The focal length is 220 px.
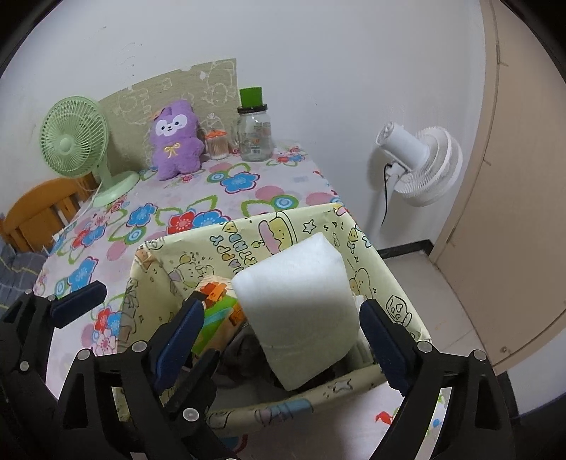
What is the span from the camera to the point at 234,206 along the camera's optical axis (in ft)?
1.246

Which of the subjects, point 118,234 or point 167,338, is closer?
point 167,338

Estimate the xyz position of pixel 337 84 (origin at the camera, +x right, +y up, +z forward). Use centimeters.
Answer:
(17.2, 48.5, 52.2)

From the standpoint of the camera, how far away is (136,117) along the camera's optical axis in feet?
1.541

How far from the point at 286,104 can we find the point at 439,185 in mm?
500

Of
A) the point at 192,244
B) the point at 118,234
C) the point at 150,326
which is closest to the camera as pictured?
the point at 150,326

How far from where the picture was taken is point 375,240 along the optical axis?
1.048 m

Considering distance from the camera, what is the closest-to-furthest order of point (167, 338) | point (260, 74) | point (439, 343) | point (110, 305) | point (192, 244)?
point (167, 338) → point (192, 244) → point (110, 305) → point (260, 74) → point (439, 343)

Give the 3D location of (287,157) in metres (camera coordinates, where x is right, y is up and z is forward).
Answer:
(0.015, 0.217, 0.532)

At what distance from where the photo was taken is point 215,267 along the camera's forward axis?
20.7 cm

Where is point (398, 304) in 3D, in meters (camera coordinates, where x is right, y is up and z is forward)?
(0.079, -0.041, 0.127)

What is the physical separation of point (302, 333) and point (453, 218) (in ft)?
4.091

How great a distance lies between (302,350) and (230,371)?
0.087 m

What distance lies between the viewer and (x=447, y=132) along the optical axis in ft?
1.484

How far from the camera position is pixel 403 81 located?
512 mm

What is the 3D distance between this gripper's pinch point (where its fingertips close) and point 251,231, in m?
0.085

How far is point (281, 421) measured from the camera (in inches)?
3.18

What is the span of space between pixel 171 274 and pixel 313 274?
0.150 metres

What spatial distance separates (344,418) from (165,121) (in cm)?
67.2

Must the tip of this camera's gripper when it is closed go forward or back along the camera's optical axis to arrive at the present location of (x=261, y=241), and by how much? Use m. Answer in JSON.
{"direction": "forward", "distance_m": 0.074}

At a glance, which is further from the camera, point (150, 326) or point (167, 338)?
point (150, 326)

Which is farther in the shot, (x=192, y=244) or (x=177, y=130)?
(x=177, y=130)

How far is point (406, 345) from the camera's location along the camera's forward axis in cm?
6.9

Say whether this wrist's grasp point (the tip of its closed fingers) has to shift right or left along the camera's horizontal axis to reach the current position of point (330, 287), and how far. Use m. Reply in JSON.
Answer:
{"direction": "right", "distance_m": 0.029}

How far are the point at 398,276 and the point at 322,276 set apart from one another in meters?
1.217

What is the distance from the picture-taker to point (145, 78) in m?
0.398

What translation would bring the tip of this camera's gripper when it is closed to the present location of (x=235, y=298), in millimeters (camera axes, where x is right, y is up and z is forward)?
(-38, -9, 41)
